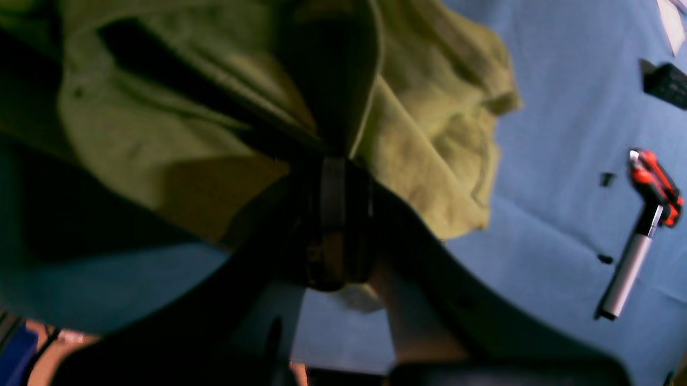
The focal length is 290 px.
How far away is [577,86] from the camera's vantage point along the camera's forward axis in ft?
0.836

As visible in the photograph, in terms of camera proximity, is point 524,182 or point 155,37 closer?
point 155,37

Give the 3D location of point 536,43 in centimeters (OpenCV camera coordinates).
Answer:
(14.8, -11.5, 22.5)

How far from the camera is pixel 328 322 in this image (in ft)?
0.637

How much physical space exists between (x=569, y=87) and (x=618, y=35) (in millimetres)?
83

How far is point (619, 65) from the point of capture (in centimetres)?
27.5

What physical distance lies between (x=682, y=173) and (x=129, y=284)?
61.0 centimetres

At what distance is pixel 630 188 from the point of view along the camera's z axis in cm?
32.6

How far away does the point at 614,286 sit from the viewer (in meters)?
0.341

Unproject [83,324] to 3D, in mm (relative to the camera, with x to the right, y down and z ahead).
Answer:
(-129, 65, 144)

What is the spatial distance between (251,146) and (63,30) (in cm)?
7.7

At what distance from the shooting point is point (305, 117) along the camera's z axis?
13.7cm

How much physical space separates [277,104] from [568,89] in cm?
25.6

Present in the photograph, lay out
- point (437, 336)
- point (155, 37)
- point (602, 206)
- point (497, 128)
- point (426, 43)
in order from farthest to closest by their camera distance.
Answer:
point (602, 206)
point (497, 128)
point (426, 43)
point (155, 37)
point (437, 336)

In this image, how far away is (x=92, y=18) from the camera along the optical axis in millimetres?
105

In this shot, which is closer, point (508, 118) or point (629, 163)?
point (508, 118)

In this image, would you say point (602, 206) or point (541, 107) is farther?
point (602, 206)

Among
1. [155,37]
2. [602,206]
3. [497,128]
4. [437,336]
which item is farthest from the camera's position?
[602,206]

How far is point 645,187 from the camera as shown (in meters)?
0.324

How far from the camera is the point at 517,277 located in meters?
0.269

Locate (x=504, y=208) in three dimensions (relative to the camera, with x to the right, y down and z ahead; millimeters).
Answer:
(133, 13, 244)

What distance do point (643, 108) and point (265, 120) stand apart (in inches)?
15.79

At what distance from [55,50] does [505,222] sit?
0.291 m
